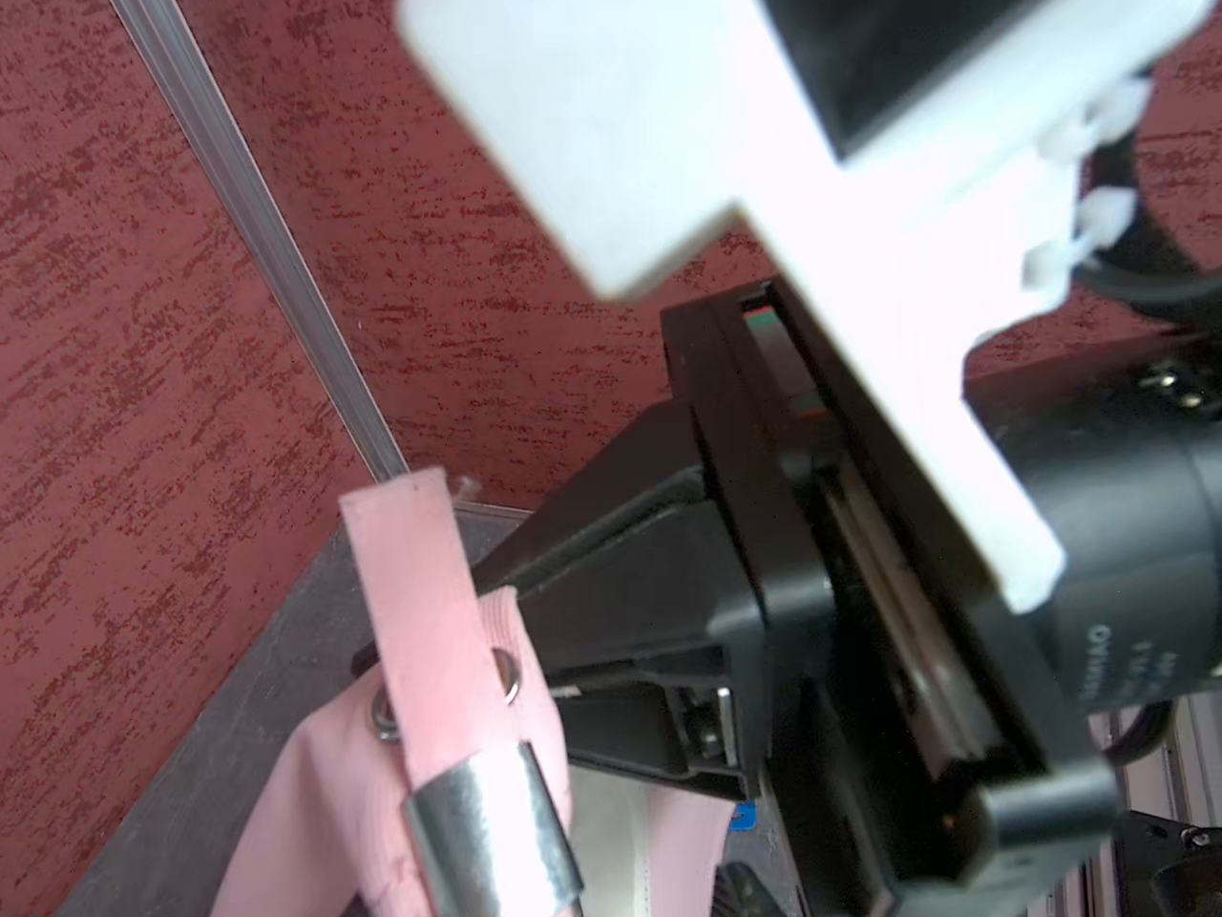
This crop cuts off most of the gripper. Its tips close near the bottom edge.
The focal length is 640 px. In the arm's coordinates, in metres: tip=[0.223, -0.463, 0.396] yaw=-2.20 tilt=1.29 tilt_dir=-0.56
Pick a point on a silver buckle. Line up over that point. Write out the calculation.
Silver buckle: pixel (492, 863)
Going straight down, the gripper lands at: (559, 898)
Error right in the picture ≈ -0.004 m
Error up in the picture ≈ -0.003 m
Picture right, in the arm's axes = (cos(yaw), sin(yaw)) = (cos(-2.20), sin(-2.20)) = (-0.589, -0.808)
Picture up, in the arm's axes = (-sin(yaw), cos(yaw)) = (0.808, -0.589)
Move = error right × picture right + error up × picture up = -0.004 × (-0.589, -0.808) + (-0.003) × (0.808, -0.589) = (0.000, 0.005) m
New position = tip + move = (0.223, -0.463) + (0.000, 0.005) = (0.223, -0.458) m
Distance to move = √(0.000² + 0.005²) = 0.005 m
Already lined up (within 0.02 m)? 0.005 < 0.02, so yes
